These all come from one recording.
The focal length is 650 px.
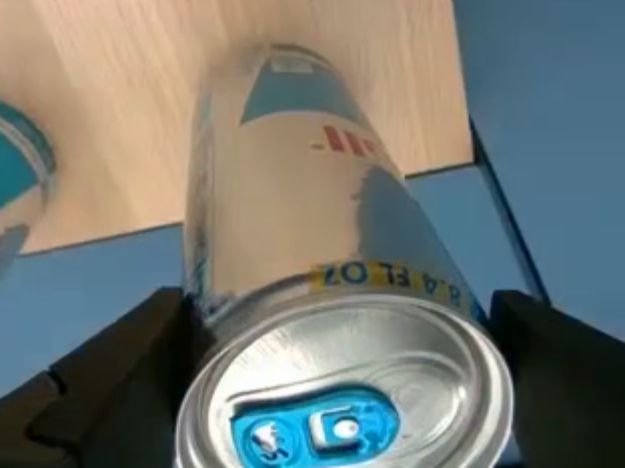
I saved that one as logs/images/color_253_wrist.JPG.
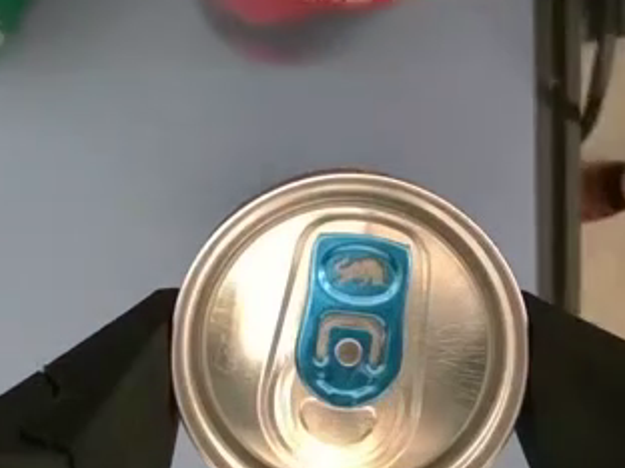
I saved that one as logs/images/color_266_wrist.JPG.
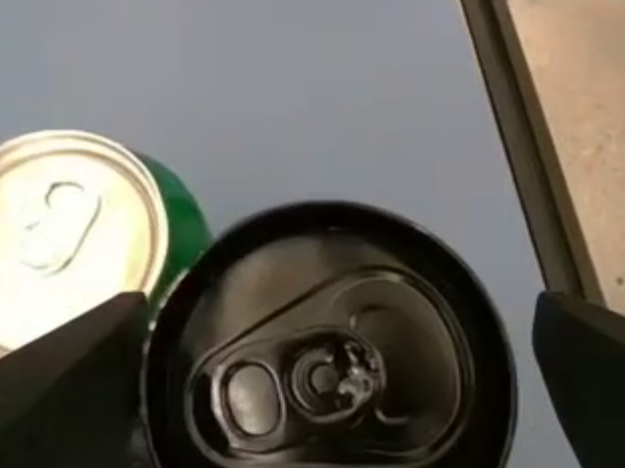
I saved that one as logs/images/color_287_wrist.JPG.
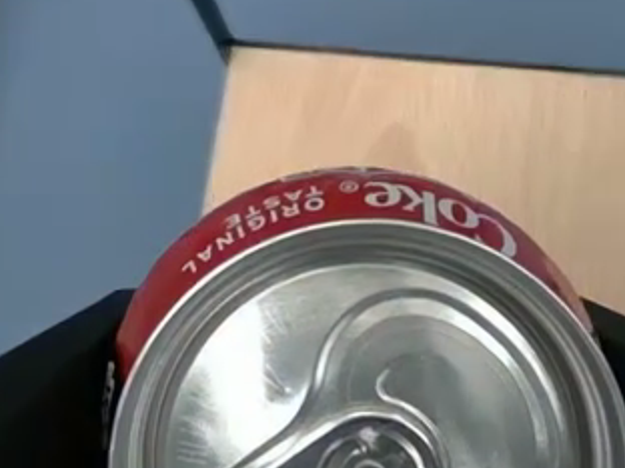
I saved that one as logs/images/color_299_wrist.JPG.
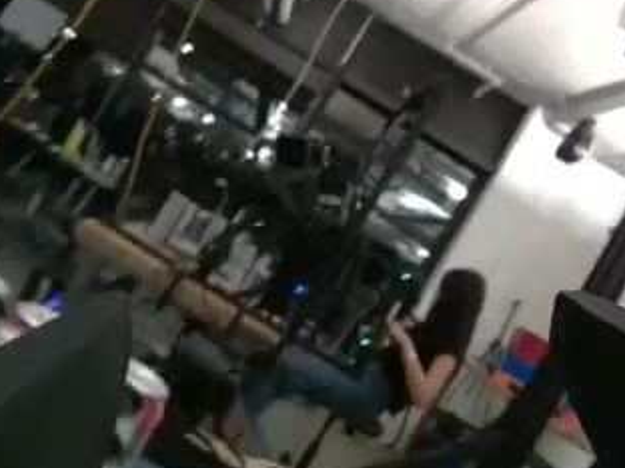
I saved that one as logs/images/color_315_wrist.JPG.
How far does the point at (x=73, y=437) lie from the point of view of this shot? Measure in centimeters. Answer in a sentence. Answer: The z-distance from the camera to the point at (x=73, y=437) is 8.4 centimeters.
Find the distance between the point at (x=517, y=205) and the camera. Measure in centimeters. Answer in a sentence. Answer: Measured from the camera, the point at (x=517, y=205) is 393.5 centimeters away.
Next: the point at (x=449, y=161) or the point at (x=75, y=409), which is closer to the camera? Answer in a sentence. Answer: Comparing the point at (x=449, y=161) with the point at (x=75, y=409), the nearer to the camera is the point at (x=75, y=409).
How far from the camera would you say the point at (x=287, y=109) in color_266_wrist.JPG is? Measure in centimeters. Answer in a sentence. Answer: The image puts the point at (x=287, y=109) in color_266_wrist.JPG at a depth of 24.1 centimeters.
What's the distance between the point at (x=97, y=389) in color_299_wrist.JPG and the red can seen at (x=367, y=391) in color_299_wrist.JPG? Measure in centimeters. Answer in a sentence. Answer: The straight-line distance between the point at (x=97, y=389) in color_299_wrist.JPG and the red can seen at (x=367, y=391) in color_299_wrist.JPG is 3.5 centimeters.
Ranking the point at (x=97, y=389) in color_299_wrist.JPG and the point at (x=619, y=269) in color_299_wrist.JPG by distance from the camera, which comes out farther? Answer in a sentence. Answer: From the camera's viewpoint, the farther of the point at (x=97, y=389) in color_299_wrist.JPG and the point at (x=619, y=269) in color_299_wrist.JPG is the point at (x=619, y=269) in color_299_wrist.JPG.
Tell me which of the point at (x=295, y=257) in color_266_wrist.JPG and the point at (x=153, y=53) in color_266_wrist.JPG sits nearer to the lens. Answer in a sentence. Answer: From the camera's viewpoint, the closer of the point at (x=295, y=257) in color_266_wrist.JPG and the point at (x=153, y=53) in color_266_wrist.JPG is the point at (x=295, y=257) in color_266_wrist.JPG.
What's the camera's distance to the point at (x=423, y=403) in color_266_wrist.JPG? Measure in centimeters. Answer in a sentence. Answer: From the lens, the point at (x=423, y=403) in color_266_wrist.JPG is about 9.5 centimeters away.
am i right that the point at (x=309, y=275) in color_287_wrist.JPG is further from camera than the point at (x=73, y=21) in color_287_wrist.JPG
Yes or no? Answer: No.
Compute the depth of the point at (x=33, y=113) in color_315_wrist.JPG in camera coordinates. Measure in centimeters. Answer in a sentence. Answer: As far as I can tell, the point at (x=33, y=113) in color_315_wrist.JPG is 375.3 centimeters from the camera.
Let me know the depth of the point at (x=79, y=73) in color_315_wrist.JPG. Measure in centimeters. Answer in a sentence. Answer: The depth at the point at (x=79, y=73) in color_315_wrist.JPG is 374.0 centimeters.
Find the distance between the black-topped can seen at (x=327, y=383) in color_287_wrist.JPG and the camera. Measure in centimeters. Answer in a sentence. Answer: From where the picture was taken, the black-topped can seen at (x=327, y=383) in color_287_wrist.JPG is about 9.9 centimeters away.
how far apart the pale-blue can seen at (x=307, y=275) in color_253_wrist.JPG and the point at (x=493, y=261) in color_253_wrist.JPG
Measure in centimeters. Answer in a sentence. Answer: distance from the pale-blue can seen at (x=307, y=275) in color_253_wrist.JPG to the point at (x=493, y=261) in color_253_wrist.JPG is roughly 21.7 centimeters
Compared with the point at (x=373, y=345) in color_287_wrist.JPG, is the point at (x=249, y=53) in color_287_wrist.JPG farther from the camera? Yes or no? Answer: Yes.
